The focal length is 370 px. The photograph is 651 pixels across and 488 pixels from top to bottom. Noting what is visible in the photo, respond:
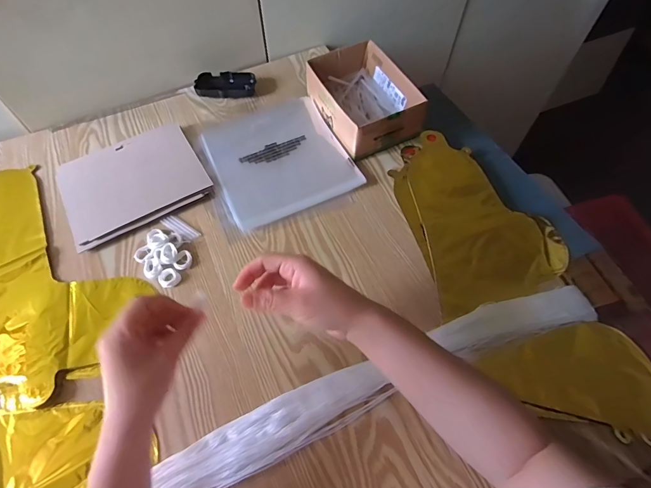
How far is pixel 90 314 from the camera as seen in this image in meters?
0.47

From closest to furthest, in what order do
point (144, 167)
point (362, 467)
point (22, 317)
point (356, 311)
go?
1. point (356, 311)
2. point (362, 467)
3. point (22, 317)
4. point (144, 167)

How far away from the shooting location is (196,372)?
0.44 meters

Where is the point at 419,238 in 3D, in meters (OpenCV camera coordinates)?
(0.132, -0.008, 0.538)

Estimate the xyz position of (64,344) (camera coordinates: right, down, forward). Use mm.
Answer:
(-334, 128, 452)

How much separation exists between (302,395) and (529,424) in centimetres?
22.1

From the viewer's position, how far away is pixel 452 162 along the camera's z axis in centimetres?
61.1

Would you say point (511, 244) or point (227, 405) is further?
point (511, 244)

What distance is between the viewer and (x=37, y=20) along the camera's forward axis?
1.754 feet

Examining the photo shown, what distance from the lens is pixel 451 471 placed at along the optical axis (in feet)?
1.31

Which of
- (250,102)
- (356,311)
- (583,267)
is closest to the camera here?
(356,311)

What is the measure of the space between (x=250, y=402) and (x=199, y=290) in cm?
16.2

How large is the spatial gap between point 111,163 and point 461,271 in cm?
56.2

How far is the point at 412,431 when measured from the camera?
41.7 cm

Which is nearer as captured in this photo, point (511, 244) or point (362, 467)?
point (362, 467)

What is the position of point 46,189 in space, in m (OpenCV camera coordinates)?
(-0.452, -0.089, 0.572)

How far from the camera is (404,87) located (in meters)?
0.61

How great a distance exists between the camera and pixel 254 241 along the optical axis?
1.750 feet

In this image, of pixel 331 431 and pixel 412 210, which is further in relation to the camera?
pixel 412 210

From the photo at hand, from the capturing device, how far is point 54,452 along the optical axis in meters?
0.40

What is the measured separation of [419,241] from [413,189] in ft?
0.31

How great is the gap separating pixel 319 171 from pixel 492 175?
0.29 m

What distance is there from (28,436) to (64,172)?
39.6cm
